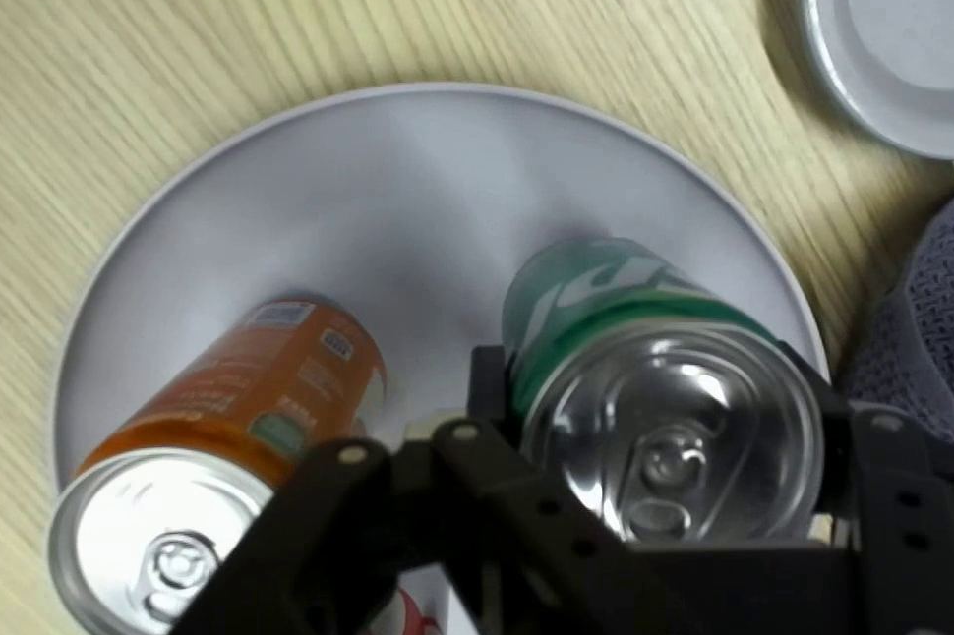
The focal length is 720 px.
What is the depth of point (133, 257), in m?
0.222
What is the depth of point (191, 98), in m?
0.221
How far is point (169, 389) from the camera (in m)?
0.171
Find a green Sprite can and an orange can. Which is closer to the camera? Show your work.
Green Sprite can: at (622, 296), depth ≈ 14.9 cm
Orange can: at (275, 384), depth ≈ 17.3 cm
Depths: 14.9 < 17.3
Closer to the camera: green Sprite can
